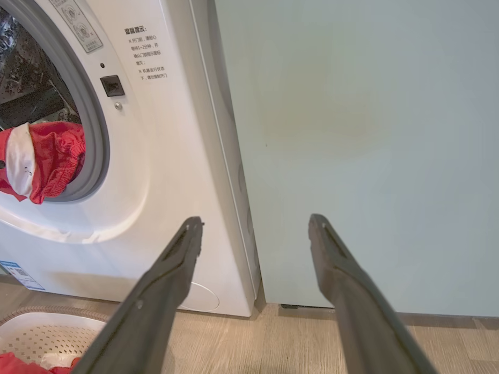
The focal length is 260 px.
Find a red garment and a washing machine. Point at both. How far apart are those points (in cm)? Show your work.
Red garment: at (44, 146), depth ~ 36.8 cm
Washing machine: at (96, 58), depth ~ 27.1 cm
Difference in the image plane ~ 15.7 cm
Depth difference = 36.8 - 27.1 = 9.7 cm
Straight-line distance = sqrt(difference in the image plane**2 + depth difference**2) = sqrt(15.7**2 + 9.7**2) = 18.5 cm
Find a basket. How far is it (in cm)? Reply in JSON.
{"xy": [49, 334], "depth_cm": 47.1}
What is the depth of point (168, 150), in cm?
30.4
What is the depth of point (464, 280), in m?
0.368
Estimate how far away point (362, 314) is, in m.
0.061
